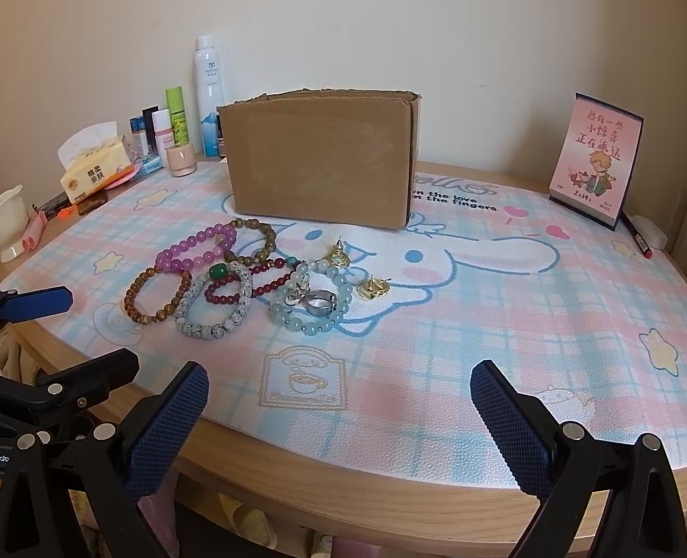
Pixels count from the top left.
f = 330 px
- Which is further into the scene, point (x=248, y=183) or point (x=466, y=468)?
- It's point (x=248, y=183).
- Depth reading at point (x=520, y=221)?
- Looks like 30.2 cm.
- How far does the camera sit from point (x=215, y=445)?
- Looks like 12.9 cm.
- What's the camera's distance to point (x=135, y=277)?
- Maybe 23.1 cm.
